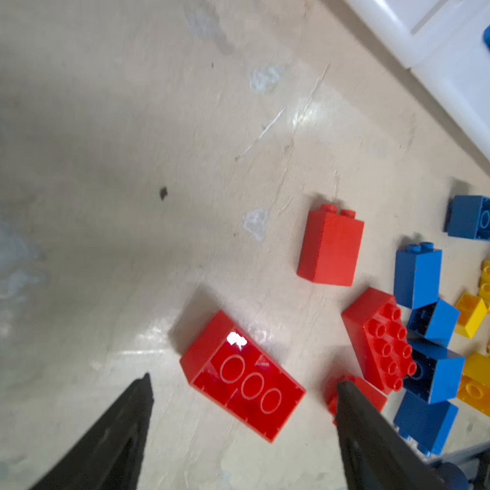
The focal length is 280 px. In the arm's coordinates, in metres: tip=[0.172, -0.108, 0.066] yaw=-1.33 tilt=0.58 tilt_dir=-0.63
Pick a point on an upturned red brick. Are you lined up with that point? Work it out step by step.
Upturned red brick: pixel (248, 385)
Spot straight below the gripper: (202, 347)
Error right in the picture ~ 0.023 m
Error up in the picture ~ -0.023 m
Picture right, in the arm's axes = (cos(yaw), sin(yaw)) = (cos(-1.33), sin(-1.33)) = (0.238, -0.971)
Picture up, in the arm's axes = (-sin(yaw), cos(yaw)) = (0.971, 0.238)
Move = error right * picture right + error up * picture up = 0.023 * (0.238, -0.971) + (-0.023) * (0.971, 0.238) = (-0.017, -0.028) m
Goal = tip + move = (0.172, -0.108) + (-0.017, -0.028) = (0.155, -0.136) m
Length of the move = sqrt((-0.017)**2 + (-0.028)**2) = 0.033 m
Lined up (within 0.02 m)? 0.033 >= 0.02, so no
